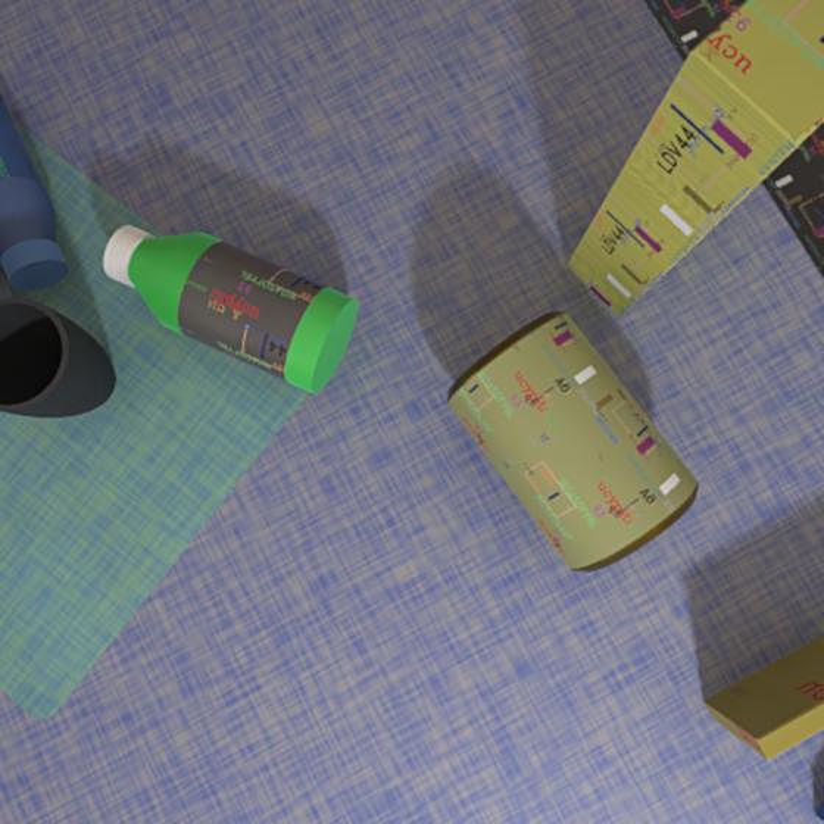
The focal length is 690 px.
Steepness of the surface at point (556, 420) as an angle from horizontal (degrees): 10
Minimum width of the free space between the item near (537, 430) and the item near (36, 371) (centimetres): 18
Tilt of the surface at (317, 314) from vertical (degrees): 74
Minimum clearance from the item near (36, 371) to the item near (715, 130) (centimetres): 25
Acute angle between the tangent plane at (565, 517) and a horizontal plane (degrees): 49
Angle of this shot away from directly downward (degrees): 8
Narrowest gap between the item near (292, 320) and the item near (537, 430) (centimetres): 6
